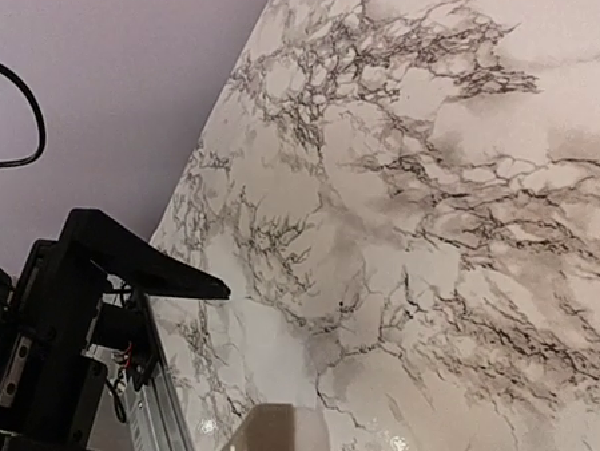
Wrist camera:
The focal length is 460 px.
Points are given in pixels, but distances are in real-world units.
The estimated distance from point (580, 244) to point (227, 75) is 66.7 centimeters.
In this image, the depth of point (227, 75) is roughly 74.8 centimeters.
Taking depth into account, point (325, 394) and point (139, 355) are 36.9 centimeters apart.
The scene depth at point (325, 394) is 29.0 centimeters.
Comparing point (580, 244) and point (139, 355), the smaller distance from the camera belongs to point (580, 244).
